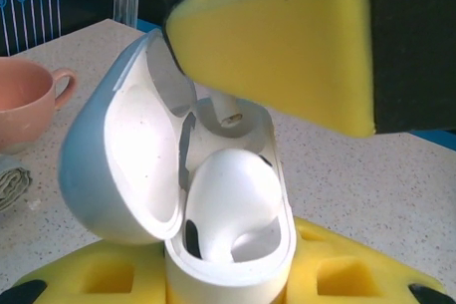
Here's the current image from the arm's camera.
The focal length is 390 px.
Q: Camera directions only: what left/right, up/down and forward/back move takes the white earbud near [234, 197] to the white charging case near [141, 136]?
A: 0.014 m left, then 0.009 m up, then 0.002 m forward
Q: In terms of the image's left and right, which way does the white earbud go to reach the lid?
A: Left
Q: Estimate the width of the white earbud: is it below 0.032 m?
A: Yep
